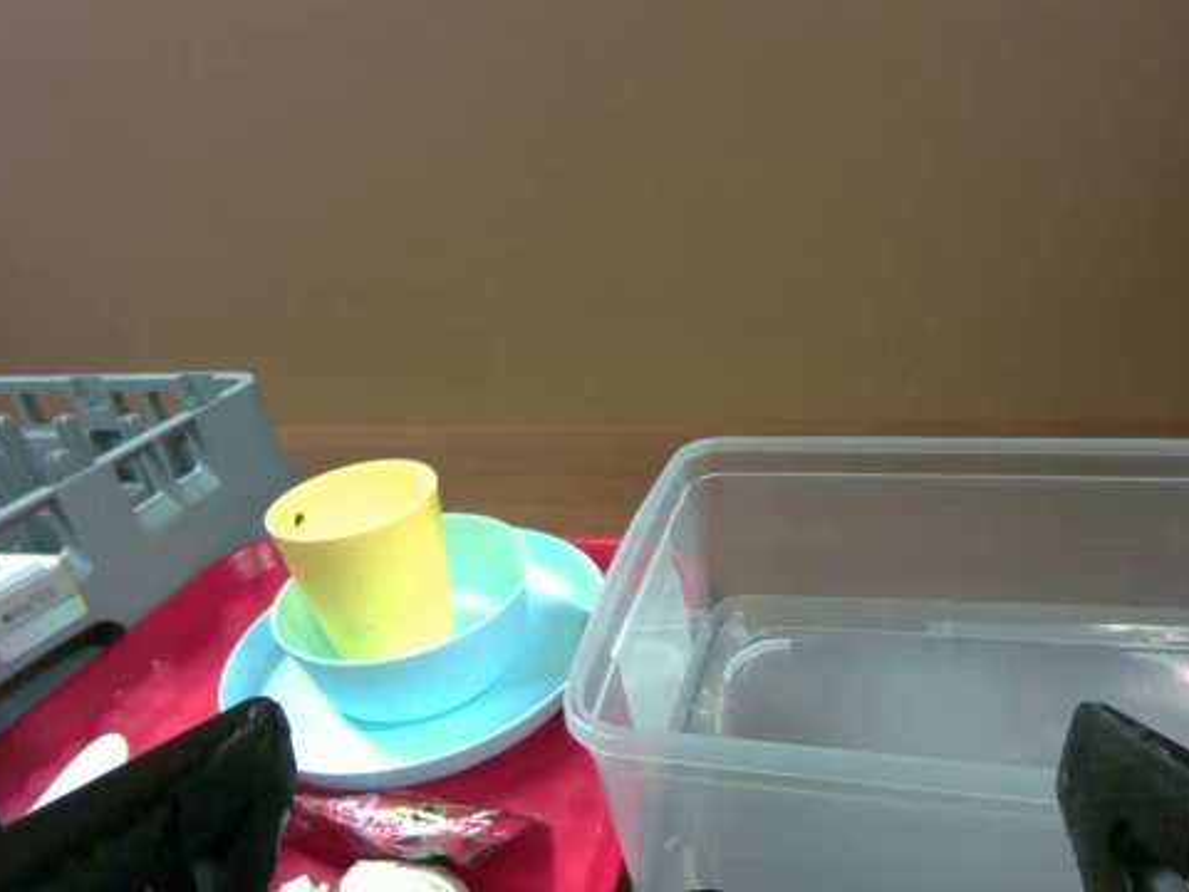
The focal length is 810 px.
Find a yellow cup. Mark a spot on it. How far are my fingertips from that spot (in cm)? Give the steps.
Where the fingertips would meet: at (674, 738), depth ≈ 9.5 cm
Yellow cup: at (355, 521), depth ≈ 35.9 cm
Ahead = object depth - fingertip depth = 35.9 - 9.5 = 26.4 cm
Right of the fingertips ≈ -14.3 cm
Down from the fingertips ≈ 0.0 cm
Total distance = √(ahead² + right² + down²) = √(26.4² + (-14.3)² + 0.0²) = 30.0 cm
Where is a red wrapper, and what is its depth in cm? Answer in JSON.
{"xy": [400, 826], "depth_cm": 28.9}
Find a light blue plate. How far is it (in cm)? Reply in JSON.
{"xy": [355, 754], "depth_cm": 33.0}
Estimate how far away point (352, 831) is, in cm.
28.9
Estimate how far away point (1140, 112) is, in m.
0.493
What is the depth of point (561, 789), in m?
0.311
